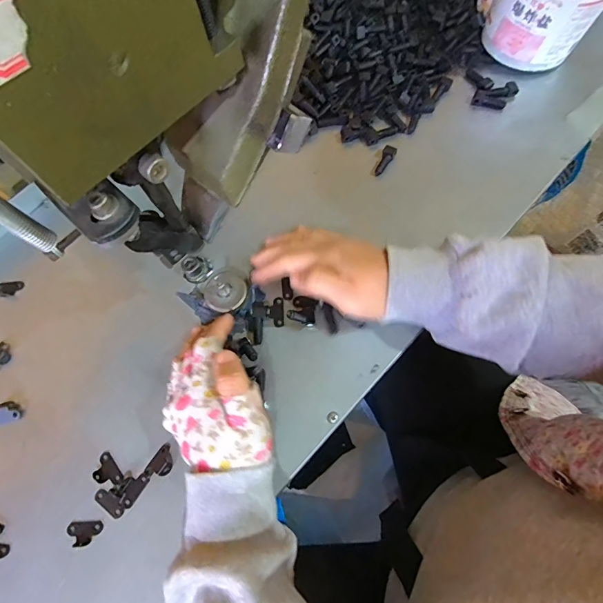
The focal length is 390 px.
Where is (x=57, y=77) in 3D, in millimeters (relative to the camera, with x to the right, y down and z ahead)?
(-73, -67, 116)

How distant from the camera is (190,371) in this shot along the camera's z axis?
0.304 meters

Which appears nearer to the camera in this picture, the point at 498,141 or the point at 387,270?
the point at 387,270

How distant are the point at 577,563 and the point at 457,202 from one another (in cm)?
32.4

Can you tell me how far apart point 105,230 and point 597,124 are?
19.72 inches

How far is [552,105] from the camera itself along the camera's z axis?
434 millimetres

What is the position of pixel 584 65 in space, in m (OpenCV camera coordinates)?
(0.331, -0.277, 0.458)

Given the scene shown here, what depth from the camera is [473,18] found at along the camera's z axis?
0.464 m

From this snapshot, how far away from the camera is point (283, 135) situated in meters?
0.201

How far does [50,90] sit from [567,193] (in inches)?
32.97

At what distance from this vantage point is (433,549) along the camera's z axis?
334 mm

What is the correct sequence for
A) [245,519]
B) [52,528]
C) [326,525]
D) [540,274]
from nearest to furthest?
[245,519]
[540,274]
[52,528]
[326,525]

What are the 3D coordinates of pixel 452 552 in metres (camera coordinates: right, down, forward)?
(0.118, 0.196, 0.304)

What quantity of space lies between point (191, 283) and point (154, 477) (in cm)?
17.7

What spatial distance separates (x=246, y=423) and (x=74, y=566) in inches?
7.84

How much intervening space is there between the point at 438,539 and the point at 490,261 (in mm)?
242

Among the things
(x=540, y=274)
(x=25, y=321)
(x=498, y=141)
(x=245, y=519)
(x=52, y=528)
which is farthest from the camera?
(x=498, y=141)

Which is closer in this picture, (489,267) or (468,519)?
(489,267)

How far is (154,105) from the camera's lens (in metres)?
0.143

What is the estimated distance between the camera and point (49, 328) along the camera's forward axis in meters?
0.383

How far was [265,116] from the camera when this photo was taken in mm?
196

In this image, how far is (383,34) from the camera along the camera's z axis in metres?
0.464

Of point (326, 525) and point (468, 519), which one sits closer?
point (468, 519)
